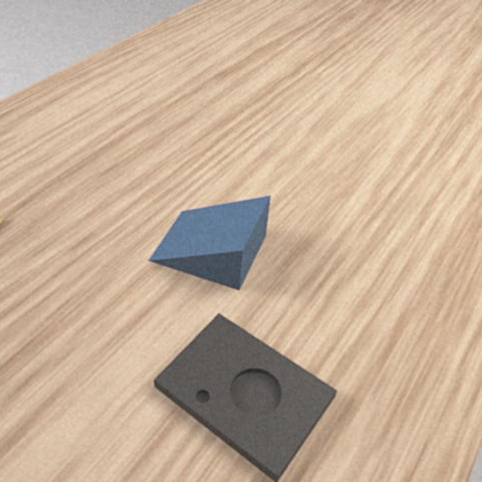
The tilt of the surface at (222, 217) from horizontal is 30 deg.
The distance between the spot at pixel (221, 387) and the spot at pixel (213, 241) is 4.8 inches.
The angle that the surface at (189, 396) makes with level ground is 0 deg.
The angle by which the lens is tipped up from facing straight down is 44 deg.
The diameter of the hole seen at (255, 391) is 1.4 inches.
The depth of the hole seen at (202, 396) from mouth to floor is 0.2 inches.
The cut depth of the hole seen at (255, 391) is 0.2 inches.
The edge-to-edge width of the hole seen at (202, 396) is 0.4 inches.
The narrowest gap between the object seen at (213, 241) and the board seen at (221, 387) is 1.4 inches.
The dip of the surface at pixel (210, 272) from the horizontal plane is 90 deg.
